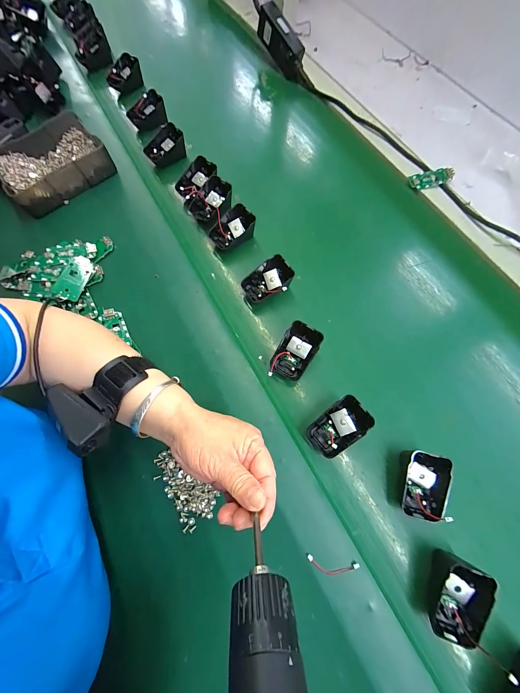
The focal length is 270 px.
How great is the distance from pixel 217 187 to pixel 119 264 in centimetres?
19.2

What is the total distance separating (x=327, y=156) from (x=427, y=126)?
0.670ft

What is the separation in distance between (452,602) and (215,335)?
0.379 m

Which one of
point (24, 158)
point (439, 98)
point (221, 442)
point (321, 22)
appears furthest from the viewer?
point (321, 22)

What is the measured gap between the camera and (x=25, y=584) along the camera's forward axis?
7.15 inches

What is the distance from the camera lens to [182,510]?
0.294 metres

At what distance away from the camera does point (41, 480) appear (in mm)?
224

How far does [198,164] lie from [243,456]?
44.4 cm

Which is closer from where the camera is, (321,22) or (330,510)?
(330,510)

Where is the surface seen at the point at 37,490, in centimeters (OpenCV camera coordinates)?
(-18.3, 11.8, 21.9)

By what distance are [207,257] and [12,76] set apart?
498 mm

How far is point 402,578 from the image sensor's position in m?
0.280

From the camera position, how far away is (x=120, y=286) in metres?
0.391

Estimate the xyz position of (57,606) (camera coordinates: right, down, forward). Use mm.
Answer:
(-144, 185, 190)

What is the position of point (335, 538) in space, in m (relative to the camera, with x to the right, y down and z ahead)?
(0.081, 0.206, 0.285)

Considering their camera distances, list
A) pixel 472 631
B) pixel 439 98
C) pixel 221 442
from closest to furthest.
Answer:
pixel 221 442
pixel 472 631
pixel 439 98

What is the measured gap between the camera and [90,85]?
1.836 feet

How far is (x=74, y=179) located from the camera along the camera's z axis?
0.426 m

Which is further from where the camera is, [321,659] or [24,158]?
[24,158]

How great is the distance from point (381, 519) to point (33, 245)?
0.634 m

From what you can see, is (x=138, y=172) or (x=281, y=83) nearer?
(x=138, y=172)

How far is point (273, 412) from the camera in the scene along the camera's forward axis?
335mm

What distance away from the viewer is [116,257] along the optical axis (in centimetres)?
40.8
